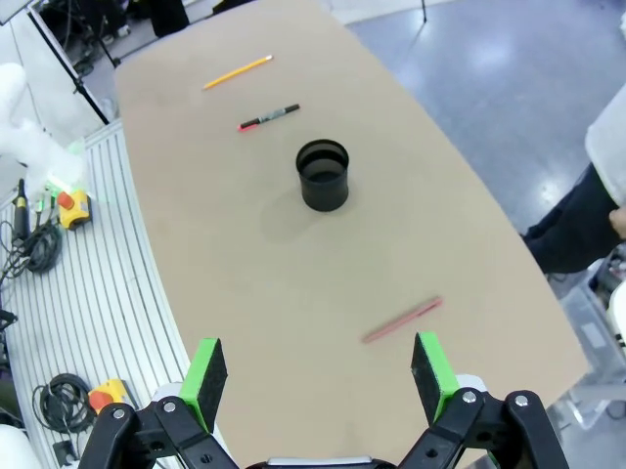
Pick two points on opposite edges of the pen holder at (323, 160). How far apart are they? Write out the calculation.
Actual size ≈ 11.9 cm
Edges: (322, 140), (322, 211)
Size in the image = 211 − 140 = 71 px
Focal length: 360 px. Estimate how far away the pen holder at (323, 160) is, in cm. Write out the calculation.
Depth = focal length × actual size ÷ size in the image = 360 × 11.9 ÷ 71 = 60.3 cm
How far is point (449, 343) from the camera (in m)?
0.514
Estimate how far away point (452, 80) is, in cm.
190.5
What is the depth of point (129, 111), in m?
0.747
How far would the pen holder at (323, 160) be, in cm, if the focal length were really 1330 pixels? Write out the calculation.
Depth = focal length × actual size ÷ size in the image = 1330 × 11.9 ÷ 71 = 222.9 cm
